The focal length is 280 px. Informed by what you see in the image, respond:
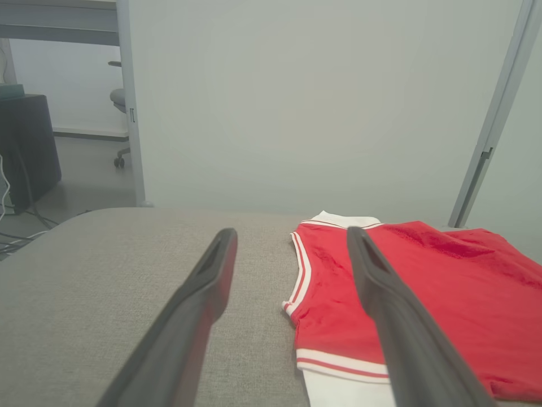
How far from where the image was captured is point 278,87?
73.3 centimetres

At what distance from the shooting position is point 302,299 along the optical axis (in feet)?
0.962

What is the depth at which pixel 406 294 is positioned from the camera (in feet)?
0.223

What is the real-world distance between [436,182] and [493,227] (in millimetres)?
288

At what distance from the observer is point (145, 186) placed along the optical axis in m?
0.854

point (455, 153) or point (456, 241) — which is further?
point (455, 153)

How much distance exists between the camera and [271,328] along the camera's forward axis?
0.267 m

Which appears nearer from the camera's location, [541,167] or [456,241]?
[456,241]

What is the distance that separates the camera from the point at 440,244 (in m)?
0.411

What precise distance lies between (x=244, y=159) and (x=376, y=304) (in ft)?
2.493

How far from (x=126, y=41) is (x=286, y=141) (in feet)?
1.494

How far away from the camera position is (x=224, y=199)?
2.812 feet

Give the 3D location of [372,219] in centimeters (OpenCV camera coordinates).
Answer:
(19.8, 3.1, 53.1)

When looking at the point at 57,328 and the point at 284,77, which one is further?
the point at 284,77

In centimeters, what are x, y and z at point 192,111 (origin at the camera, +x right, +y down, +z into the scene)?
(-20.9, -24.4, 76.6)

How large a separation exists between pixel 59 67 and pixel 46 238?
2901mm

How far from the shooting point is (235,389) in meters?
0.215

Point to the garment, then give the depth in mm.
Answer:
(443,294), 315 mm
